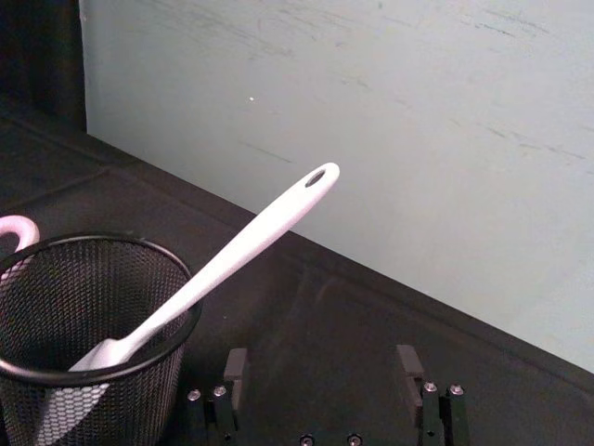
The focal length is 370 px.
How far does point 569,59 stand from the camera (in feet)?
1.681

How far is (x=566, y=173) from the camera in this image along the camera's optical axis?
57.2 cm

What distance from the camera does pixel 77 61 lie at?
0.780 metres

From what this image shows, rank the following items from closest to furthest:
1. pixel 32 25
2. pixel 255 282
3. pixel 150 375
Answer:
pixel 150 375 < pixel 255 282 < pixel 32 25

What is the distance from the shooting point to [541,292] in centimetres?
66.9

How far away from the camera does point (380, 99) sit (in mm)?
626

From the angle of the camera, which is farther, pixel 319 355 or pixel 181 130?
pixel 181 130

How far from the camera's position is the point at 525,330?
2.341ft

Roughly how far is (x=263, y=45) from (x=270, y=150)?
0.193 metres

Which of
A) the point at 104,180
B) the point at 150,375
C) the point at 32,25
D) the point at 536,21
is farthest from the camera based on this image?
the point at 32,25

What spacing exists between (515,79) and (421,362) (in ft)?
1.520

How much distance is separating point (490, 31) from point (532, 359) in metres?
0.455

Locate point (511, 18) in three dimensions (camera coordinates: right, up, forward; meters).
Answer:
(0.307, 0.293, 0.516)

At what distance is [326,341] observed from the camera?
30.9 cm

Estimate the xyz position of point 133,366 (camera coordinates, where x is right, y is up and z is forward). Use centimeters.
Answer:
(-6.4, -5.6, 14.3)

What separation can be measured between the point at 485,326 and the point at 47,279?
1.231 feet

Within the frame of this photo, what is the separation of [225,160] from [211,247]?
46.0 centimetres

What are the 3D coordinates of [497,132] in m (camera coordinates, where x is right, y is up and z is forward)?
(0.323, 0.147, 0.582)

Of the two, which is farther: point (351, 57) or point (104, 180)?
point (351, 57)

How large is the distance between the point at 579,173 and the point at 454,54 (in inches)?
10.63

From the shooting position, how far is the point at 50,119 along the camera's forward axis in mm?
486

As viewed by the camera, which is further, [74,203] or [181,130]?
[181,130]

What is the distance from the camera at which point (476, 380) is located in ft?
1.032
